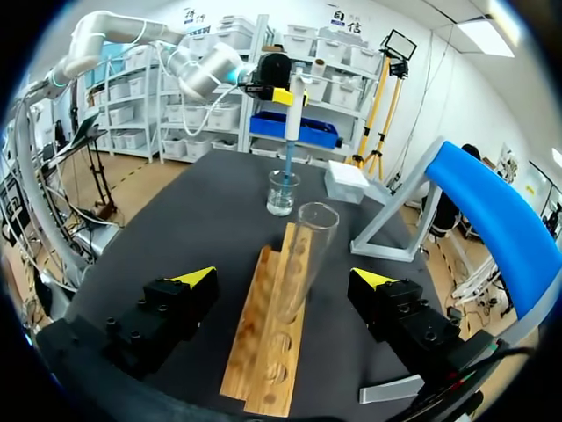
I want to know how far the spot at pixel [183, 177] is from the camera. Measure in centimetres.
47.4

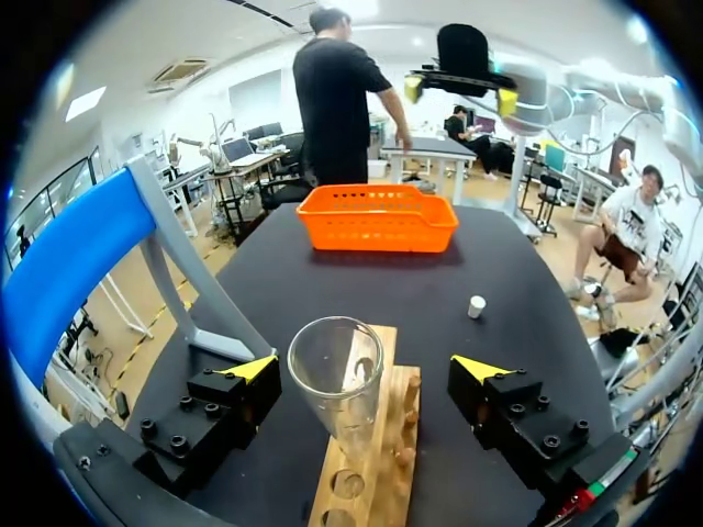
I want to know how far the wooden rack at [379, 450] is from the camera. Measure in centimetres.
12.1

